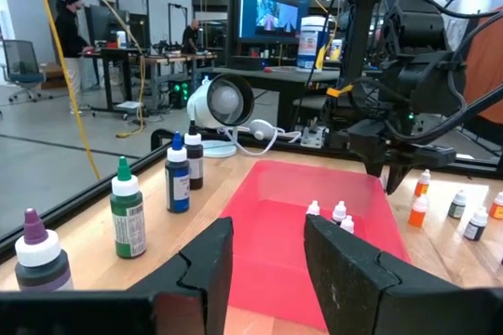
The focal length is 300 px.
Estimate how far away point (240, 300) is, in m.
0.275
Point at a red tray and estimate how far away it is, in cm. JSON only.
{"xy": [271, 291], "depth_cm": 26.0}
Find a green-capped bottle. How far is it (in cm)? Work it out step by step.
Location: (127, 195)
Edge pixels: (121, 157), (132, 257)
Size in pixels = sqrt((132 - 121)^2 + (257 - 157)^2) = 101 px
Actual size: about 11.7 cm
Distance = focal length * actual size / size in pixels = 300 * 11.7 / 101 = 34.8 cm
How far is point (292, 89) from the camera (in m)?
1.075
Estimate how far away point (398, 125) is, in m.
0.419
